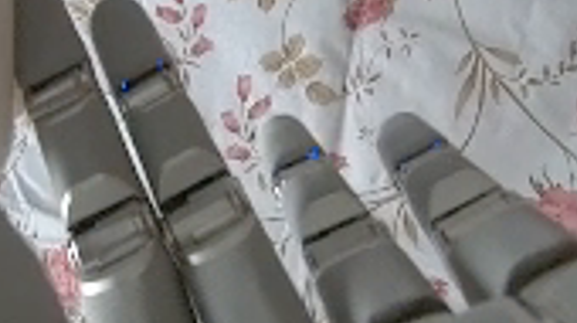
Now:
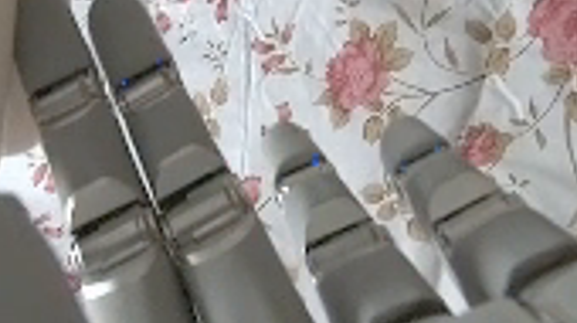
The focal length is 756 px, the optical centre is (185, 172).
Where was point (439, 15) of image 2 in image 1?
out of view
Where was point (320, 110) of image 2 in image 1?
out of view
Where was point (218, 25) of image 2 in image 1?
out of view
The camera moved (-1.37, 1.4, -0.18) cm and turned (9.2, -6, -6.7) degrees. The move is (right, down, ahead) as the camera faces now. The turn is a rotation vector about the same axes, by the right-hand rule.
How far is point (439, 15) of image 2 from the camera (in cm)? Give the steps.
In image 1: out of view, so can't triangulate
Depth ~ 64.4 cm
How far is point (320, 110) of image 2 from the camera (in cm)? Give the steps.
In image 1: out of view, so can't triangulate
Depth ~ 67.4 cm
